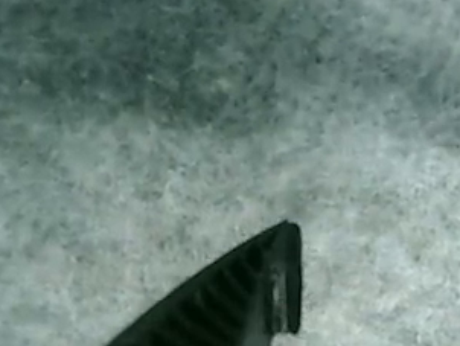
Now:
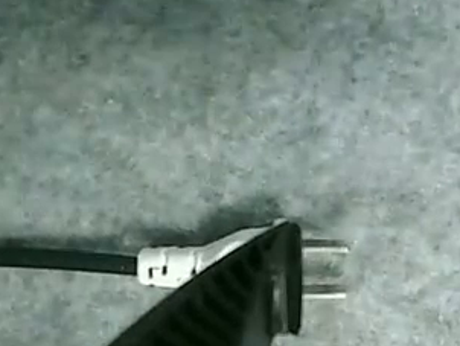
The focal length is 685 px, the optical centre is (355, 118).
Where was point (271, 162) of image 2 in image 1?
[219, 156]
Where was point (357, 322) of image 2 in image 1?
[322, 343]
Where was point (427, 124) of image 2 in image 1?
[406, 113]
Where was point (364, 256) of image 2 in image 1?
[331, 267]
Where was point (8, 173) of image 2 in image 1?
out of view
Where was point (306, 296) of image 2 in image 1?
hidden
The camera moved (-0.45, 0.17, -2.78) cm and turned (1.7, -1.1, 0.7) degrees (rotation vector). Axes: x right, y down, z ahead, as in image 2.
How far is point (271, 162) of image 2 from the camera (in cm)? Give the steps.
Same point in image 1: (219, 156)
Lens distortion: small
With the camera's turn undone = (219, 156) rotated by (-1.7, 1.1, -0.7) degrees = (233, 178)
Shift in x = 233 - 271 = -38 px
Pixels from centre = 233 - 355 = -122 px
Depth = (focal length * move right - pixels from centre * move ahead) / shift = (685 * (-0.45) - (-122) * (-2.78)) / (-38) = (-308.25 - 339.16) / (-38) = -647.41 / (-38) = 17.0 cm
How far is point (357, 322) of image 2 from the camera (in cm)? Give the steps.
Same point in image 1: (322, 343)
Lens distortion: small
With the camera's turn undone = (322, 343) rotated by (-1.7, 1.1, -0.7) degrees = (338, 366)
Shift in y = 366 - 322 = 44 px
Pixels from centre = 366 - 118 = 248 px
Depth = (focal length * move down - pixels from centre * move ahead) / shift = (685 * 0.17 - 248 * (-2.78)) / 44 = (116.45 - (-689.44)) / 44 = 805.89 / 44 = 18.3 cm
